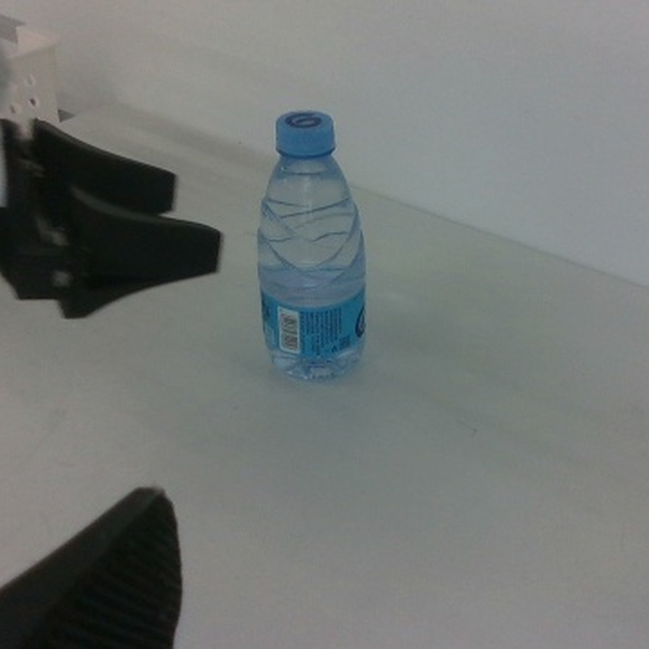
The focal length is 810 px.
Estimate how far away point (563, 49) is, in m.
0.582
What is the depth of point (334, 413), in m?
0.506
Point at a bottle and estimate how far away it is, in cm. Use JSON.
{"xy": [312, 255], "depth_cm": 45.9}
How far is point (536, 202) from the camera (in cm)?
65.7
